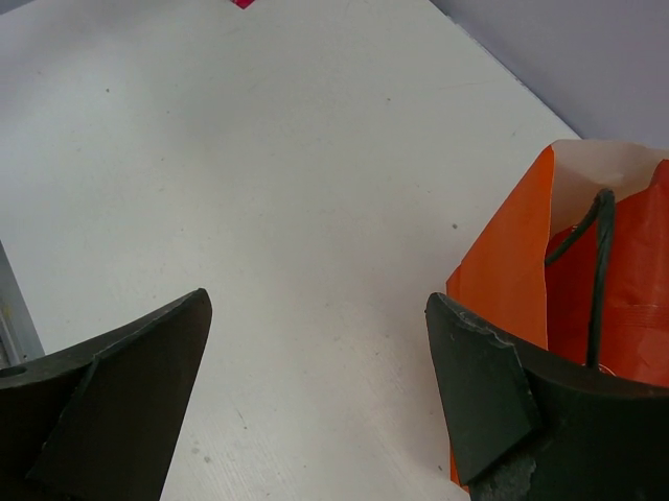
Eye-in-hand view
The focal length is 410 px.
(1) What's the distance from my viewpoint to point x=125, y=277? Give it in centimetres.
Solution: 49.0 cm
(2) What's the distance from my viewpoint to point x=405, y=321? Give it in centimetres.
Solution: 46.1 cm
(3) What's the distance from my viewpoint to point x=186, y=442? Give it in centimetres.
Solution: 42.3 cm
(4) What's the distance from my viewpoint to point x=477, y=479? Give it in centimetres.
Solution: 9.9 cm
